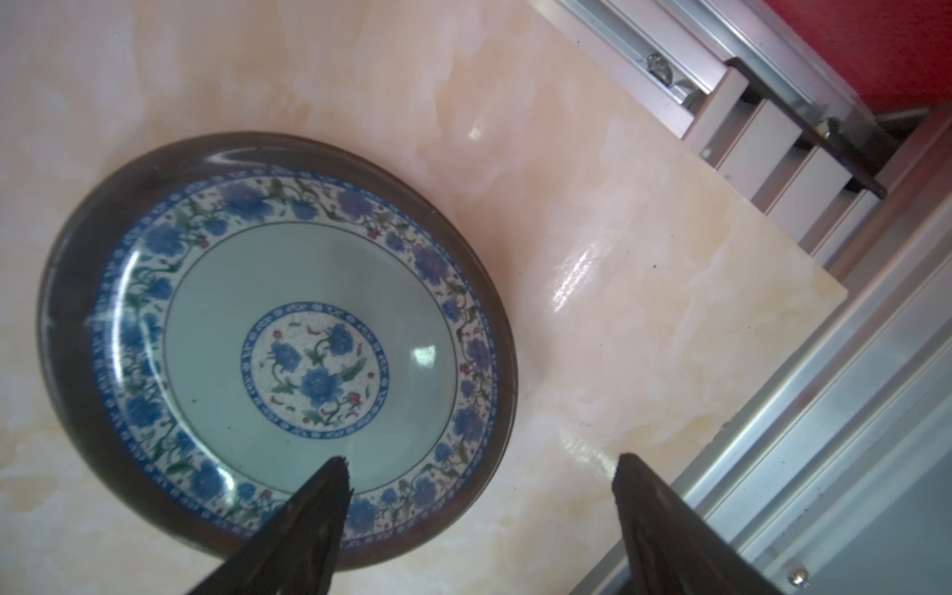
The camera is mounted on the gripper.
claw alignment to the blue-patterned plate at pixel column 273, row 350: left by 7.4 cm, then up by 1.3 cm
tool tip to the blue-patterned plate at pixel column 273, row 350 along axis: 3.7 cm
